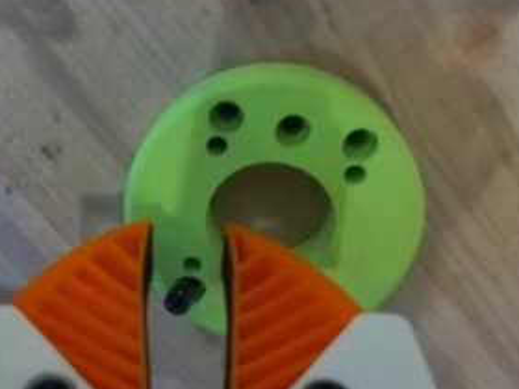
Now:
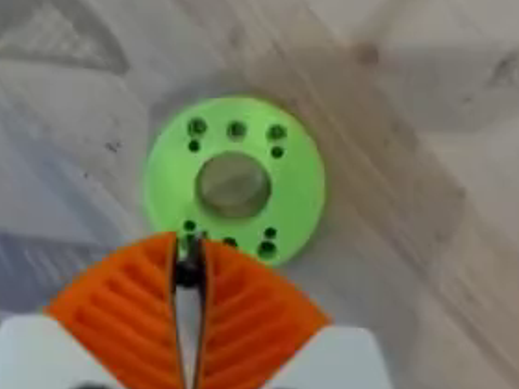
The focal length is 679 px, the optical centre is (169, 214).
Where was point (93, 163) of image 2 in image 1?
[18, 174]
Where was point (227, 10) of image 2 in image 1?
out of view
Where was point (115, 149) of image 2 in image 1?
[54, 154]
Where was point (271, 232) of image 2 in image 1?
hidden
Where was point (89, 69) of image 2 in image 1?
[10, 25]
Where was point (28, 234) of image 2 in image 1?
out of view
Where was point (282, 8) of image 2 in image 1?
out of view
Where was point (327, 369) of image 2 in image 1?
on the gripper
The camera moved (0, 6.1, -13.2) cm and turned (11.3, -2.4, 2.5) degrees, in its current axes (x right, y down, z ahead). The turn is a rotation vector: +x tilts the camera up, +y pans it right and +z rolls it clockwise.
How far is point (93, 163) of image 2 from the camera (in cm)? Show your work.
In image 1: (18, 174)
Lens distortion: small
With the camera's turn undone = (18, 174) rotated by (-11.3, 2.4, -2.5) degrees = (48, 314)
Disparity in y = 314 − 163 = 151 px
Pixels from centre = 314 − 214 = 100 px
Depth = (focal length × move down − pixels from centre × move ahead) / disparity = (679 × 6.1 − 100 × (-13.2)) / 151 = (4141.9 − (-1320)) / 151 = 5461.9 / 151 = 36.2 cm
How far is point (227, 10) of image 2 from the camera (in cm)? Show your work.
In image 1: out of view, so can't triangulate
Depth ≈ 33.3 cm
